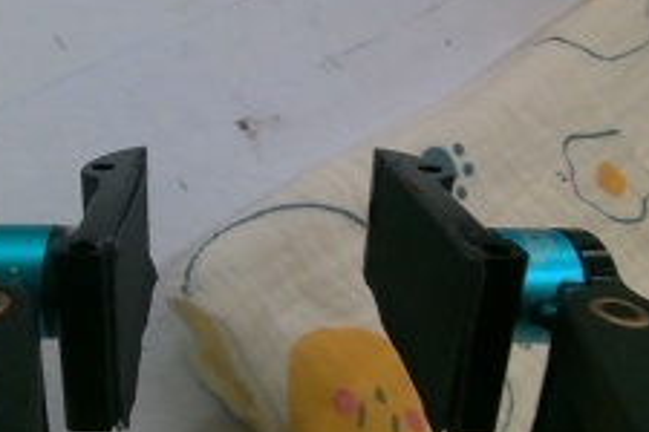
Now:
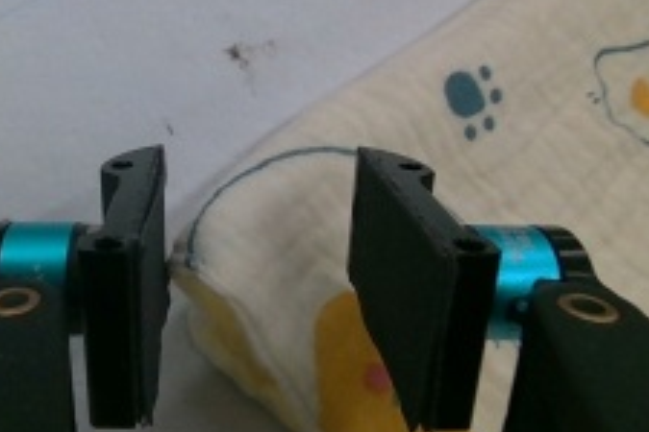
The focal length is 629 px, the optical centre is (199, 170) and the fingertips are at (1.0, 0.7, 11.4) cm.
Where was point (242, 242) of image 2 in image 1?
[231, 276]
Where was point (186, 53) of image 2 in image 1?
[201, 123]
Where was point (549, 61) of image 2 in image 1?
[519, 143]
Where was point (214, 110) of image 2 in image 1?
[223, 172]
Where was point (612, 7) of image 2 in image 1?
[580, 99]
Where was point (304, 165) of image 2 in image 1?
[293, 217]
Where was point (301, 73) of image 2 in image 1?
[300, 145]
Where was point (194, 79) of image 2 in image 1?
[207, 145]
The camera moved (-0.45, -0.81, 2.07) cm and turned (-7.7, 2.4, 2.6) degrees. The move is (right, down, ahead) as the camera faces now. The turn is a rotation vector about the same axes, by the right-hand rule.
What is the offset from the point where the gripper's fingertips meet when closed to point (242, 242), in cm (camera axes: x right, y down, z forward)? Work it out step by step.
In image 1: (231, 276)
Lens distortion: small
Without the rotation = (231, 276) rotated by (7.7, -2.4, -2.6) degrees = (207, 189)
Parallax in y = 189 - 242 = -53 px
Pixels from centre = 189 - 170 = 19 px
Depth = (focal length · move down - pixels from centre · move ahead) / parallax = (629 · (-0.81) - 19 · 2.07) / (-53) = (-509.49 - 39.33) / (-53) = -548.82 / (-53) = 10.4 cm
Right of the camera = (x - centre x) · depth / focal length = (242 - 199) · 10.4 / 629 = 0.7 cm
Down from the camera = (y - centre y) · depth / focal length = (242 - 170) · 10.4 / 629 = 1.2 cm
Offset = (right, down, depth) - fingertips = (0.7, 1.2, 10.4) - (1.0, 0.7, 11.4) = (-0.3, 0.5, -1.0) cm
If I closed now, would that point be between the fingertips? yes
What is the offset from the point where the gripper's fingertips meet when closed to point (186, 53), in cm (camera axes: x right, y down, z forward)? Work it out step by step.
In image 1: (201, 123)
Lens distortion: small, but the parallax is too slight for a reliable depth
Depth by eye ≈ 14.4 cm
Right of the camera = (x - centre x) · depth / focal length = (186 - 199) · 14.4 / 629 = -0.3 cm
Down from the camera = (y - centre y) · depth / focal length = (53 - 170) · 14.4 / 629 = -2.7 cm
Offset = (right, down, depth) - fingertips = (-0.3, -2.7, 14.4) - (1.0, 0.7, 11.4) = (-1.3, -3.4, 3.0) cm
If I closed now, would that point be between the fingertips? no
